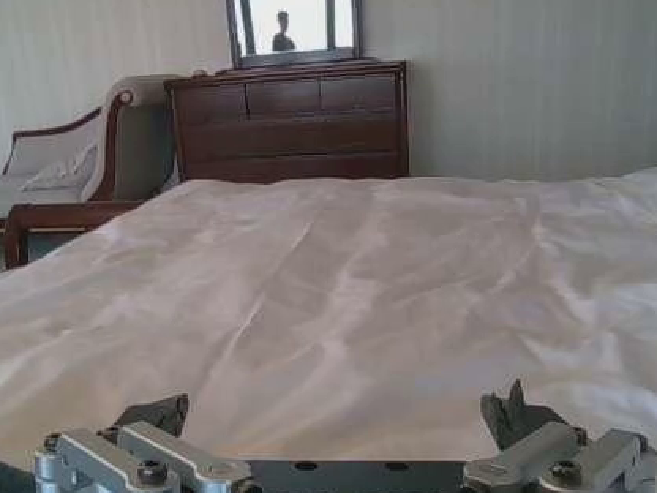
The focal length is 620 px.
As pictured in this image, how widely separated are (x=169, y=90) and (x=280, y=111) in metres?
0.558

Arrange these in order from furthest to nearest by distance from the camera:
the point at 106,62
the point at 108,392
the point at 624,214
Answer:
1. the point at 106,62
2. the point at 624,214
3. the point at 108,392

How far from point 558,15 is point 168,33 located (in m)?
2.036

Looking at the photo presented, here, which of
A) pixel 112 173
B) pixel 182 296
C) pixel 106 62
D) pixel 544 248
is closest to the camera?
pixel 182 296

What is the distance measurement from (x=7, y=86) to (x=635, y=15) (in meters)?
3.426

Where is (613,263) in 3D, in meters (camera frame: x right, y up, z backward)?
(0.394, -0.023, -0.867)

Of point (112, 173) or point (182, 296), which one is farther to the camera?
point (112, 173)

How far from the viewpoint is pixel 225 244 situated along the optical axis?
104.0 centimetres

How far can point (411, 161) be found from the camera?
341.8 centimetres

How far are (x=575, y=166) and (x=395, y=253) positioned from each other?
104.95 inches

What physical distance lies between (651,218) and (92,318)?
937mm

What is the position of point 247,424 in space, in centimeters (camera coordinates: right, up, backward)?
(-7.2, -15.8, -54.2)

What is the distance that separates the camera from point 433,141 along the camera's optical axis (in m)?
3.373

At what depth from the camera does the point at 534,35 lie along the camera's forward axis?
3162 millimetres

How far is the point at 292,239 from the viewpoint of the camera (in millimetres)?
1030

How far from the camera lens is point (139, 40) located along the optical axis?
3418mm

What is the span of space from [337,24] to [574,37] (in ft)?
3.902

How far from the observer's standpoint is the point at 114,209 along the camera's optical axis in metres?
1.652

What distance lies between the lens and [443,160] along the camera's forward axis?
3396 millimetres

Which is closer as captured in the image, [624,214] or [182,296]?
[182,296]

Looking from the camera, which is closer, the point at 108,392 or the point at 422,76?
the point at 108,392

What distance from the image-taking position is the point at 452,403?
0.543 m

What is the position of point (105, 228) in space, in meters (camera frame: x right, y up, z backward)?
(-0.440, 0.036, -1.202)
